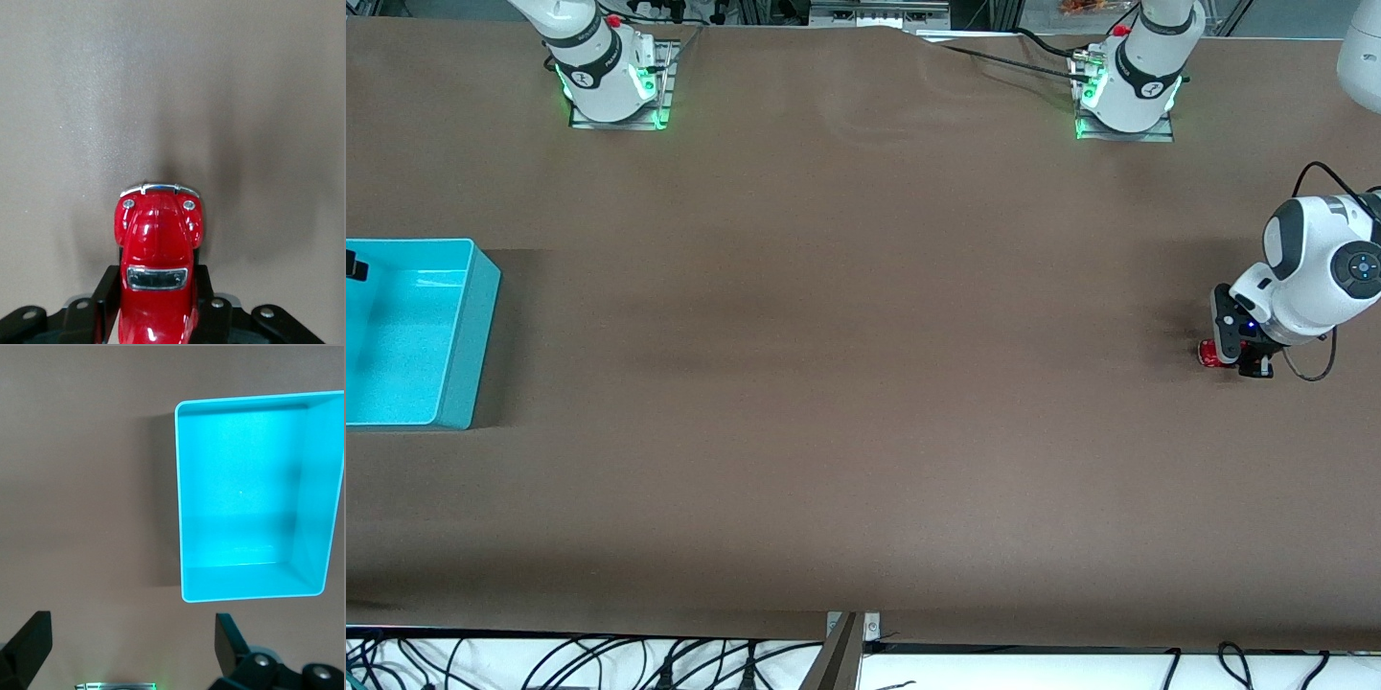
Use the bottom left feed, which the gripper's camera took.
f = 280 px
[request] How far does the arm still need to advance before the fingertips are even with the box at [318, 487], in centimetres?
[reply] Approximately 29.2 cm.
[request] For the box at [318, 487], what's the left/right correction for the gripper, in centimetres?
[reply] Right by 27.8 cm.
